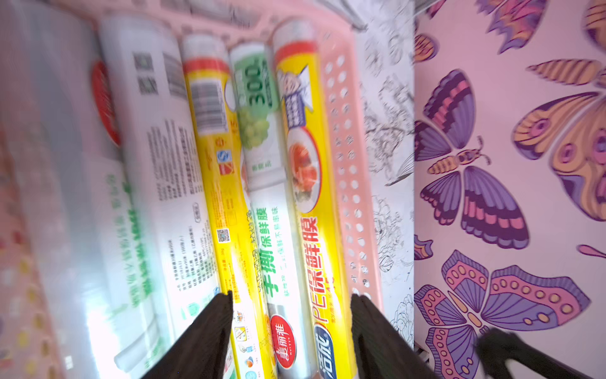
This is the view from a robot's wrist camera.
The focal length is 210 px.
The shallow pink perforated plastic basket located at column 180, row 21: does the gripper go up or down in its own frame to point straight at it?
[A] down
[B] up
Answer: [B]
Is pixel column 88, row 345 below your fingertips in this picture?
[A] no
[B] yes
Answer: [B]
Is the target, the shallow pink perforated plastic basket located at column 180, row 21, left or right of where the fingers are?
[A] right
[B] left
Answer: [B]
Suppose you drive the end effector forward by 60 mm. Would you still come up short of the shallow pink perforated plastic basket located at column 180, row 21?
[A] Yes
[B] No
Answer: [A]
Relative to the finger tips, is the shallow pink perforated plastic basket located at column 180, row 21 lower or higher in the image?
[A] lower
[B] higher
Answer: [B]
